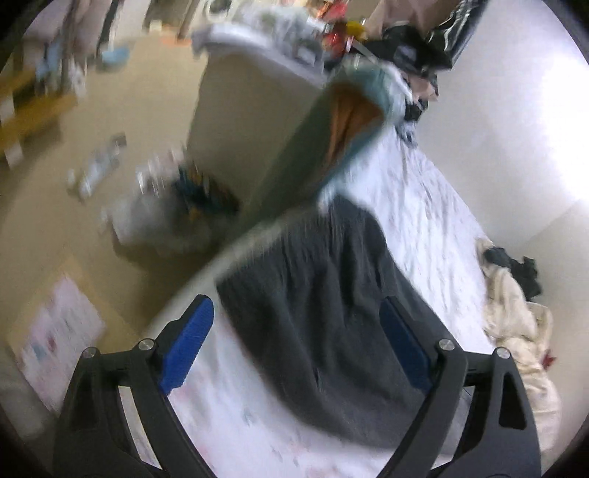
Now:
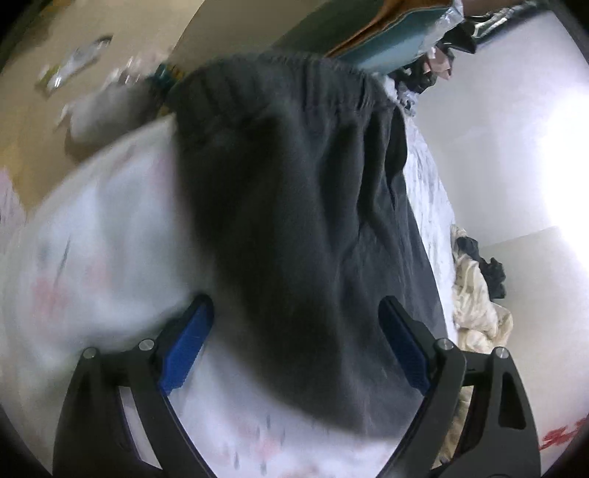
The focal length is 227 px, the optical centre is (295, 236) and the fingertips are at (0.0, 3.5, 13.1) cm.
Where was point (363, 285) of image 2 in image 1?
[352, 354]
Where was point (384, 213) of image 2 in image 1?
[368, 298]
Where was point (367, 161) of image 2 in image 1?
[346, 267]
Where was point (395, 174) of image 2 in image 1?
[379, 257]
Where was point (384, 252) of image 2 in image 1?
[369, 327]
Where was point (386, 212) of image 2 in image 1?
[370, 296]
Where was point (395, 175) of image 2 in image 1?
[379, 258]
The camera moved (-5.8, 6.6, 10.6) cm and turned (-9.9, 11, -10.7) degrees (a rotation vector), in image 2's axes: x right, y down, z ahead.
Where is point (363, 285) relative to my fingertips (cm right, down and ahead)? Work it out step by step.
Same point in image 1: (352, 354)
Lens distortion: large, but it has little effect on this depth
Without the rotation = (352, 354) rotated by (9.9, -11, 10.7) degrees = (288, 310)
Shift in x = 288 - 363 = -75 px
Pixels from centre = 288 - 295 = -7 px
Depth = (focal length * move right - pixels from centre * move ahead) / shift = (227 * (-5.8) - (-7) * 10.6) / (-75) = (-1316.6 - (-74.2)) / (-75) = -1242.4 / (-75) = 16.6 cm
Right of the camera ≈ 5.3 cm
Down from the camera ≈ 3.8 cm
Offset = (right, down, depth) - fingertips = (5.3, 3.8, 16.6) - (0.0, 3.5, 13.1) = (5.3, 0.3, 3.5) cm
Between the fingers? no
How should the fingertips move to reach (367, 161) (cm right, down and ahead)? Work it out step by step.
Same point in image 1: (346, 267)
Lens distortion: too large to triangulate
Depth ≈ 19.0 cm
Right of the camera ≈ 6.6 cm
Down from the camera ≈ -6.8 cm
Offset = (right, down, depth) - fingertips = (6.6, -6.8, 19.0) - (0.0, 3.5, 13.1) = (6.6, -10.3, 5.9) cm
Between the fingers? no
